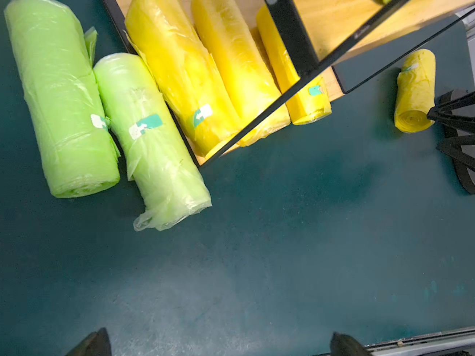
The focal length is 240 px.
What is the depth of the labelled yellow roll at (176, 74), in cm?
20.5
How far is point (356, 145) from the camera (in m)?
0.384
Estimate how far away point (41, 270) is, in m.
0.197
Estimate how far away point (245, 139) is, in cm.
24.7
